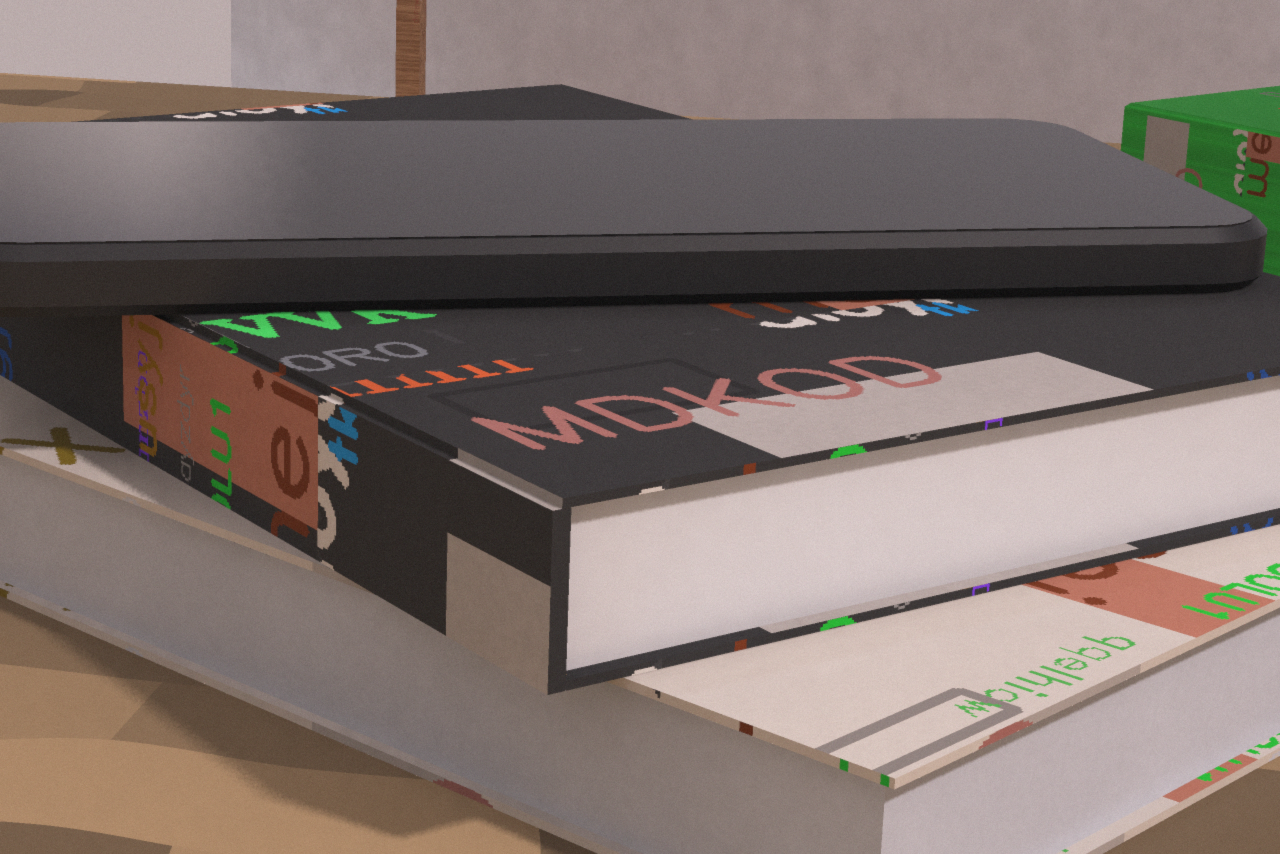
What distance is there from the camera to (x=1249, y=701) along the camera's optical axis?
0.910 feet

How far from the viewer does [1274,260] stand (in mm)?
492

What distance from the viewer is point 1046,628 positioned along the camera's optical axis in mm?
262

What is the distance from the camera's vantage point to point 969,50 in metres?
4.303

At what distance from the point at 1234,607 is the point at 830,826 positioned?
59 millimetres

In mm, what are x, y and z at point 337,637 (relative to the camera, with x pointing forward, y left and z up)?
(275, 31, -22)

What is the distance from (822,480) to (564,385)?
31mm

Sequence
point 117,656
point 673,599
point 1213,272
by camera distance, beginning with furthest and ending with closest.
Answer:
point 1213,272 > point 117,656 > point 673,599

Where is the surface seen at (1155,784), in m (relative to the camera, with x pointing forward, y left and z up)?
(0.266, -0.051, -0.036)

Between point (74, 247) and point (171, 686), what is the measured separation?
0.159 feet

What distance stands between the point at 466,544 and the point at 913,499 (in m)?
0.046

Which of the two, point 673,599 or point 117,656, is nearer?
point 673,599

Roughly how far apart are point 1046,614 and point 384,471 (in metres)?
0.067

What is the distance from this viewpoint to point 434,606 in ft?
0.836

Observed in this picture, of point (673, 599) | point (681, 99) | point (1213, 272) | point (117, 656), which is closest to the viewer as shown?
point (673, 599)

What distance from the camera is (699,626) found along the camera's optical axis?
9.93 inches

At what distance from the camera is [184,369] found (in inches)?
11.50

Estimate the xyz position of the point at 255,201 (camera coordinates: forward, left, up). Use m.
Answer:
(0.313, 0.045, 0.026)

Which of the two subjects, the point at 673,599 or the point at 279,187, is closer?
the point at 673,599

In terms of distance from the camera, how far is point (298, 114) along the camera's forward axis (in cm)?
41.7

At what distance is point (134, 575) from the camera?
0.973 ft

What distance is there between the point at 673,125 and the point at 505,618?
14.2 centimetres
